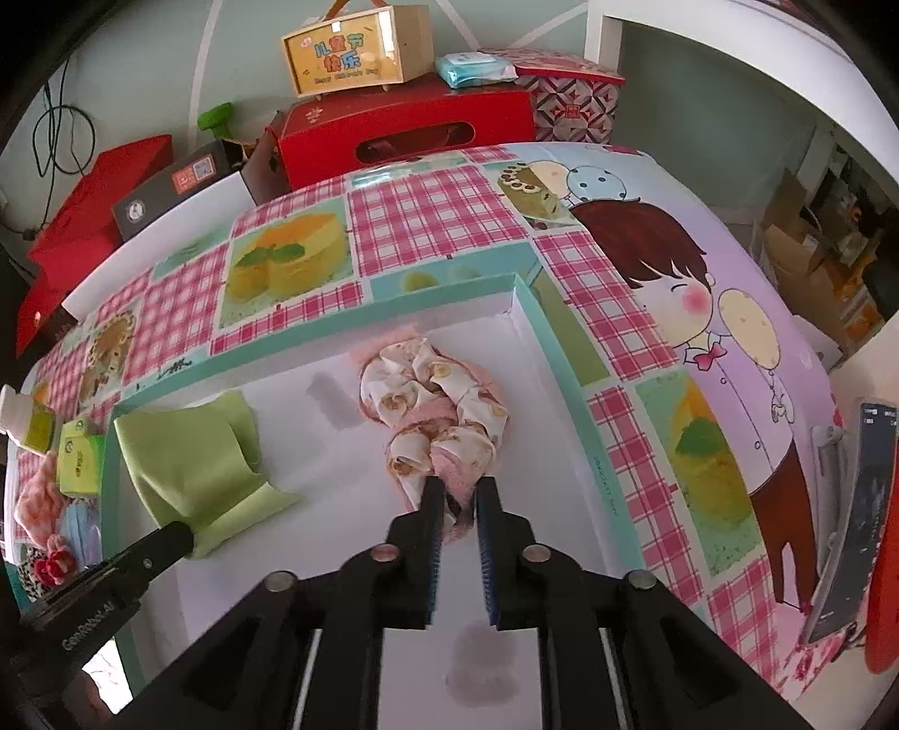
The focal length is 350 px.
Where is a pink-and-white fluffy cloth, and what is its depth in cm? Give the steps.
Location: (441, 406)
Opposite edges: (385, 452), (501, 402)
Size in pixels = √((501 - 385)² + (452 - 402)²) = 126 px
Physical size ≈ 5.3 cm
Distance = focal length × physical size / size in pixels = 350 × 5.3 / 126 = 14.7 cm
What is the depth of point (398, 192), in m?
0.257
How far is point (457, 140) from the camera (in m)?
0.351
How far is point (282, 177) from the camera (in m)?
0.387
